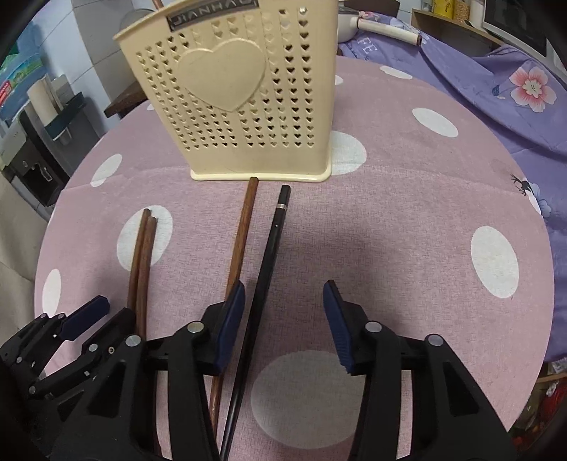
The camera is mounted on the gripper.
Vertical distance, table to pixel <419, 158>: 0.0 in
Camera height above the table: 5.3 in
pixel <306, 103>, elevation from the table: 2.8 in
